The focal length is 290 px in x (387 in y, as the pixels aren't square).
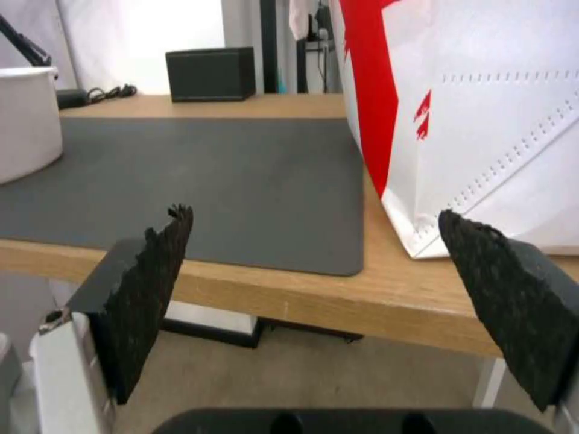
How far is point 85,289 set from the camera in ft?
0.257

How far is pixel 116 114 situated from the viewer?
27.14 inches

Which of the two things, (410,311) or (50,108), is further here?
(50,108)

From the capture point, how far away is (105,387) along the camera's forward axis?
0.245ft

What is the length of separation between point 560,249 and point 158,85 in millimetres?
992

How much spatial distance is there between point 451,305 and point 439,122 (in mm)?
84

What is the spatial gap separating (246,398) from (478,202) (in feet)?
3.499

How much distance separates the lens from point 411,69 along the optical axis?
0.180 metres

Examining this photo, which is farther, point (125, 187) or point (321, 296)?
point (125, 187)

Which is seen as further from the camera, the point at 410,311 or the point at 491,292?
the point at 410,311

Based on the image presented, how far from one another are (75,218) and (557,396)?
1.153 feet

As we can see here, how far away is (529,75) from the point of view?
167 millimetres

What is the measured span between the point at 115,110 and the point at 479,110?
82.0 centimetres

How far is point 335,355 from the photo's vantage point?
120.4cm

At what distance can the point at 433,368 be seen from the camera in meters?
1.153

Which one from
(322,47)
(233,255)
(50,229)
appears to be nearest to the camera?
(233,255)

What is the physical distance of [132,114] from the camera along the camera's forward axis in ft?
2.233

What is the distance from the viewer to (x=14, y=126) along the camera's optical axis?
0.355 metres

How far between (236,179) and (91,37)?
35.69 inches

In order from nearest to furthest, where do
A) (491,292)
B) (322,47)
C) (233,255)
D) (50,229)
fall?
(491,292) < (233,255) < (50,229) < (322,47)

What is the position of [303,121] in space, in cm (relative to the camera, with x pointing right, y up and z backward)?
(2.0, 12.7, -52.3)

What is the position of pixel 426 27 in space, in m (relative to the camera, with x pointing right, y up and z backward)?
(0.078, 0.083, -0.170)

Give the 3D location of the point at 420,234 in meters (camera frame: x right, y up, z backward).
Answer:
(0.088, -0.009, -0.202)
